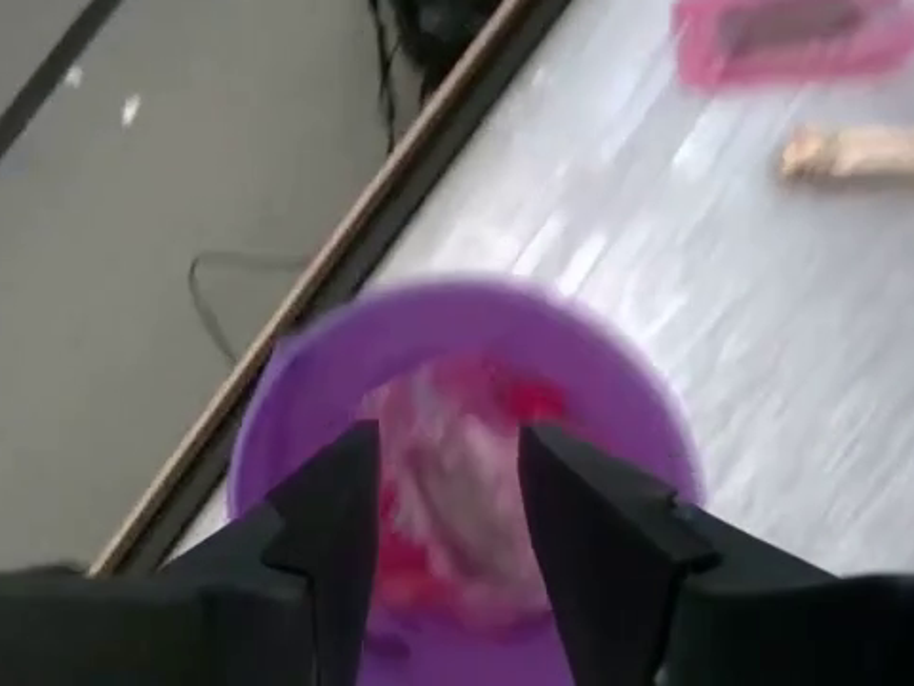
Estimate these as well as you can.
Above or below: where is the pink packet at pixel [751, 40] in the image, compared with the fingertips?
Above

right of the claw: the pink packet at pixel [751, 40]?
Yes

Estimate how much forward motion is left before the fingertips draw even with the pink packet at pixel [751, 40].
10.0 inches

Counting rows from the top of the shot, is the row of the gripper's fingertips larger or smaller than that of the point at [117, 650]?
Smaller

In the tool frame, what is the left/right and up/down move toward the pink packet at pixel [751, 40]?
Right 6.7 inches; up 3.8 inches

